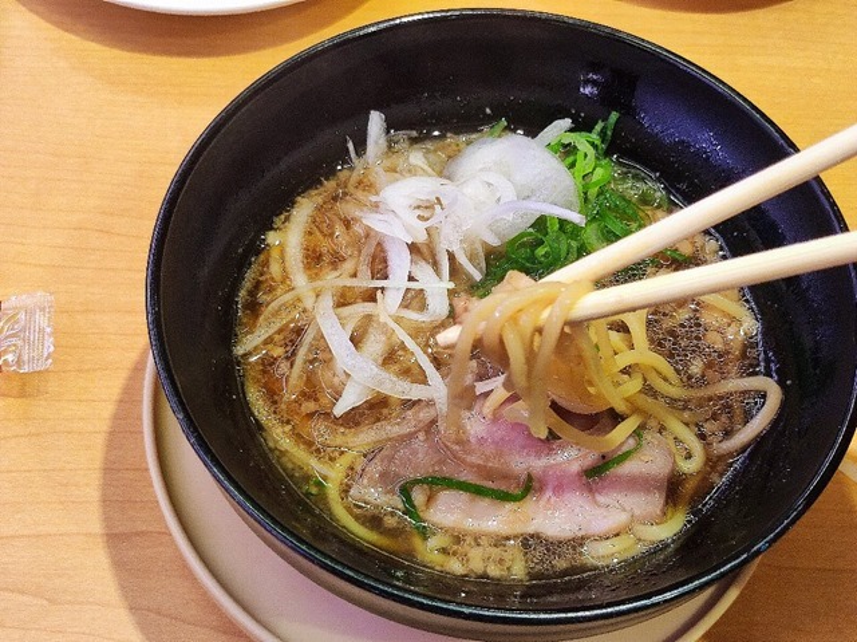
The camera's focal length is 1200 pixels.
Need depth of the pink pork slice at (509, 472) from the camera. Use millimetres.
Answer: 269
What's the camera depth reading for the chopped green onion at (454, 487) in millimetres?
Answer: 267
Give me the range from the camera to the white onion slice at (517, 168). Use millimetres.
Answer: 303
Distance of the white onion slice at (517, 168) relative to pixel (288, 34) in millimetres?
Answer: 106
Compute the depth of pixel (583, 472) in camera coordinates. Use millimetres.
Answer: 269
